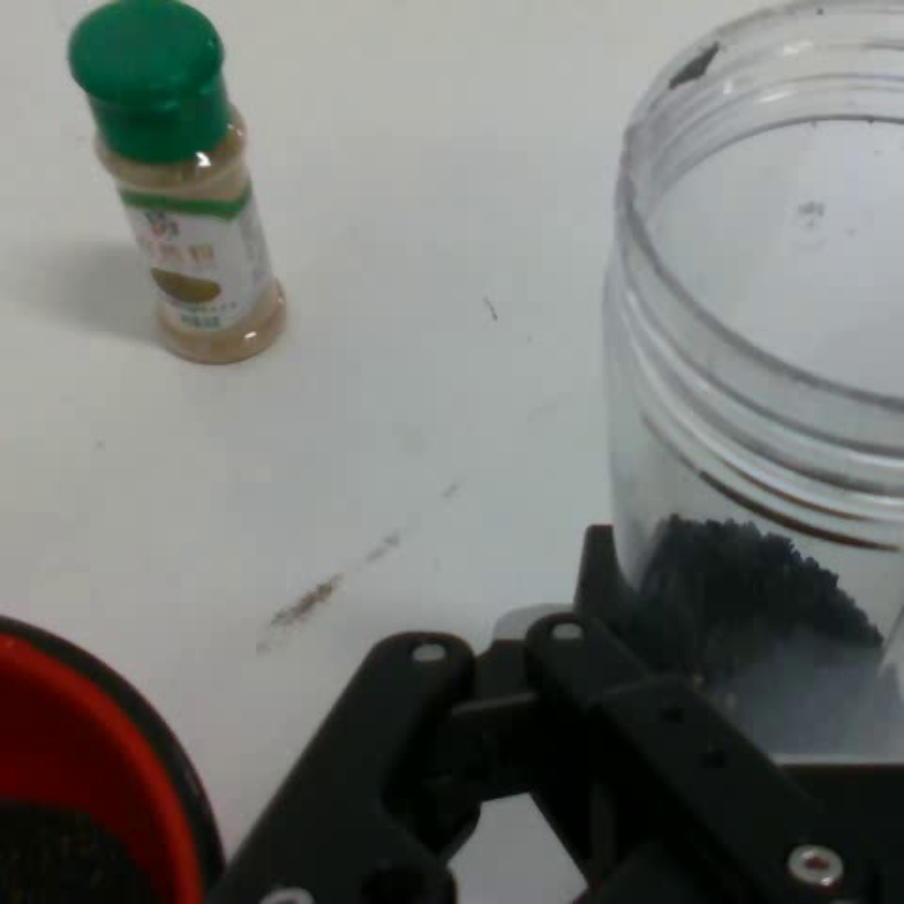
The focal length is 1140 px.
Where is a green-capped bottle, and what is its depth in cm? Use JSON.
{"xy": [181, 179], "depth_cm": 29.6}
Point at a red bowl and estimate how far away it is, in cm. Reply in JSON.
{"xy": [76, 773], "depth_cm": 24.3}
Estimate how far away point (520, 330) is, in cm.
36.5
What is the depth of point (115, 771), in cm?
22.7
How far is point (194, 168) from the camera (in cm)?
29.6
